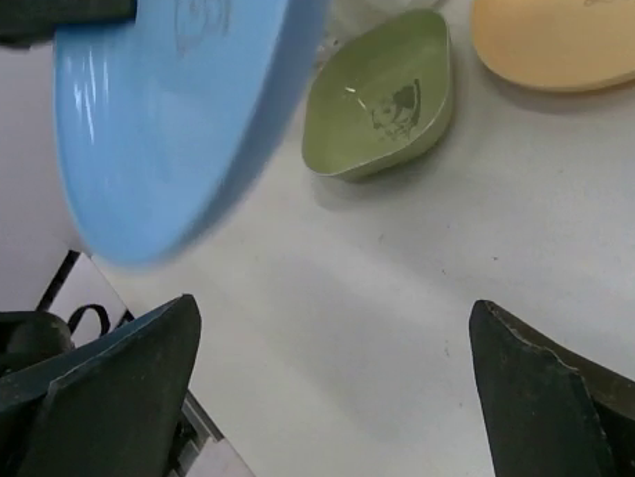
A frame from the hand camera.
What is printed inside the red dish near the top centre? The dish near the top centre is green, not red, and it has a dark picture printed inside it.
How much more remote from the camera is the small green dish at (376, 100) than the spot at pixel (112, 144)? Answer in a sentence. The extra depth of the small green dish at (376, 100) over the spot at pixel (112, 144) is 9.4 inches.
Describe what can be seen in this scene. A pale tabletop holds a green dish with a dark picture inside it, and part of a yellowish-orange plate shows at the top right. A blurry blue plate is close to the camera at the upper left. Two dark gripper fingers reach in from the bottom corners.
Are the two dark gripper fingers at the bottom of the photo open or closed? The gripper is open, with its two fingers spread well apart.
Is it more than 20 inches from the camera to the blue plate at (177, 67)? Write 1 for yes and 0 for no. 0
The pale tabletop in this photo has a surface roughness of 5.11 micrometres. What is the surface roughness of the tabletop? The tabletop's surface roughness is 5.11 micrometres.
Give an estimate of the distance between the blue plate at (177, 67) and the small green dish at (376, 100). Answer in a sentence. As the crow flies, the blue plate at (177, 67) to the small green dish at (376, 100) is 11.5 inches.
